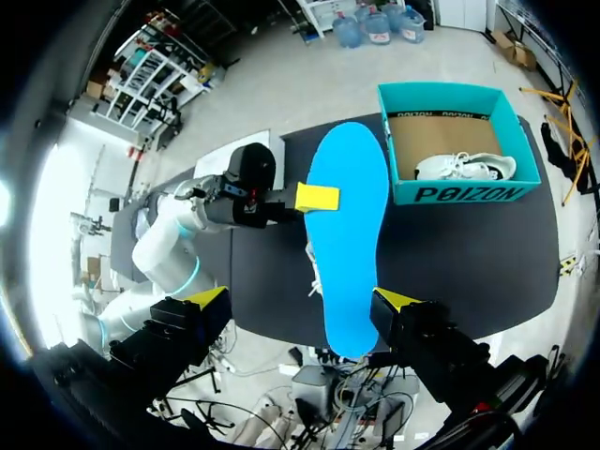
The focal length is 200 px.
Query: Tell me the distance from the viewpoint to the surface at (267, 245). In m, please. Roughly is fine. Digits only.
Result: 0.62
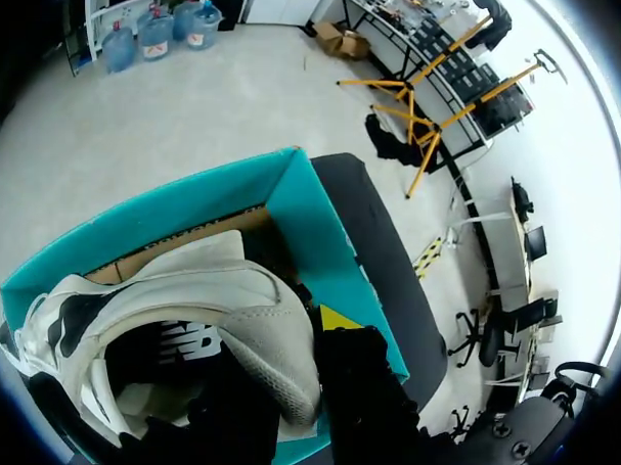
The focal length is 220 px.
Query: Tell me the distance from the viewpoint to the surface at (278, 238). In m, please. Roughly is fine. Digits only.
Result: 0.32
